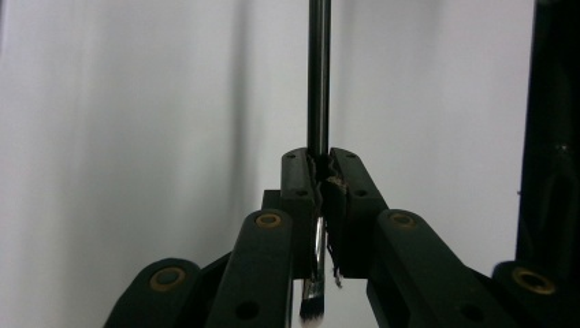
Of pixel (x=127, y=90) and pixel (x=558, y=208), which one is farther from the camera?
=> Pixel (x=558, y=208)
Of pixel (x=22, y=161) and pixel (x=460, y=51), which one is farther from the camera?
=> Pixel (x=460, y=51)
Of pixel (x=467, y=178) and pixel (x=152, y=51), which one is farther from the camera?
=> Pixel (x=467, y=178)
